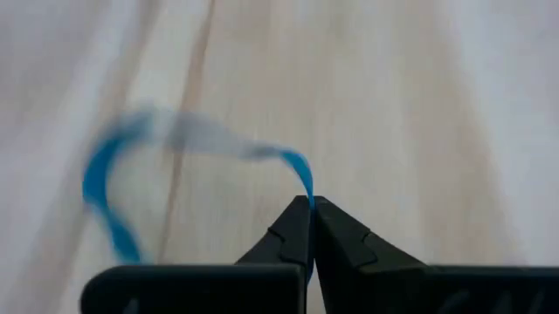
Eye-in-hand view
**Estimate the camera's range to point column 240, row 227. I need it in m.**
0.149 m

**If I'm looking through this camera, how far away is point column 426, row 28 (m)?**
0.213 m

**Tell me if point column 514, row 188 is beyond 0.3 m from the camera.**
no

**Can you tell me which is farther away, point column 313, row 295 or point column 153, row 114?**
point column 153, row 114

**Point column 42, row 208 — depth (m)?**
0.155 m

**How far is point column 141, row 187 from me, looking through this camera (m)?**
0.160 m

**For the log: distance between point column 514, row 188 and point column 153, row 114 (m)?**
0.219 m

